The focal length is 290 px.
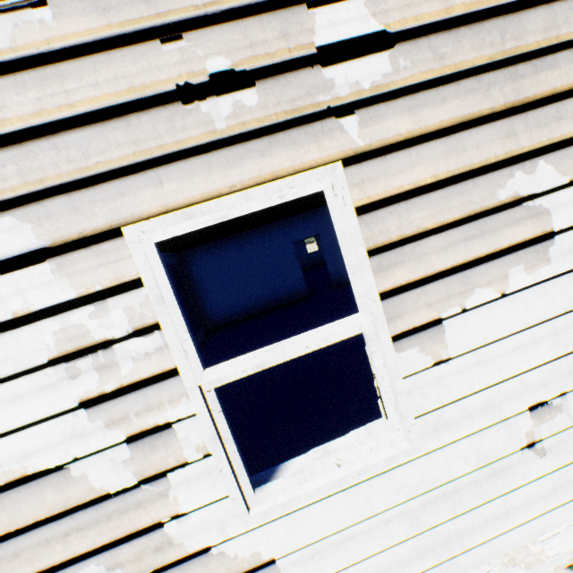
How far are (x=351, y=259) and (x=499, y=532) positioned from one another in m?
1.91

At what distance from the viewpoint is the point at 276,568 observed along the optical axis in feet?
5.04

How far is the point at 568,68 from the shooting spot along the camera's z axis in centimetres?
149

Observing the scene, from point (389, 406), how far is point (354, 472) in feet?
1.28

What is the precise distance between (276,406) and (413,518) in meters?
2.91

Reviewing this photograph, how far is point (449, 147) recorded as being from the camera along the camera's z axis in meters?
1.44

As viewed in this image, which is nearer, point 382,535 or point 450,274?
point 450,274

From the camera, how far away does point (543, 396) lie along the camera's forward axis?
168 cm

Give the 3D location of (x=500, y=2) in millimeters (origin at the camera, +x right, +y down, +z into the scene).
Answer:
(1045, -1391, 1402)

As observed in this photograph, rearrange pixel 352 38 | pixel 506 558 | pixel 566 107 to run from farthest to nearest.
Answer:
pixel 506 558 → pixel 566 107 → pixel 352 38

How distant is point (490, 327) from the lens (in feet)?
5.18

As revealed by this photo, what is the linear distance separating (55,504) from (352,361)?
4271 mm

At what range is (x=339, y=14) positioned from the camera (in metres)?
1.30

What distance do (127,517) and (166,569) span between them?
13.9 inches

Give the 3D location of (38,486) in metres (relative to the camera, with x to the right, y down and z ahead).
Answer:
(-1.14, 0.92, 1.32)

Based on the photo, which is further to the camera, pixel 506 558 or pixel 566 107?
pixel 506 558

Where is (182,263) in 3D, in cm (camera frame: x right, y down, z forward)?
(-396, -87, 1088)

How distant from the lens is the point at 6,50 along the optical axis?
113 cm

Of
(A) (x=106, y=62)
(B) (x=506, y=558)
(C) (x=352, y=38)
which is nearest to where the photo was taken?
(A) (x=106, y=62)

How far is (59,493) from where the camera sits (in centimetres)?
134

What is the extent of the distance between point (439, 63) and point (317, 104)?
25.5 inches

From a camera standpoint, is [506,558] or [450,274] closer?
[450,274]

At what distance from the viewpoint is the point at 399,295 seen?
4.86ft
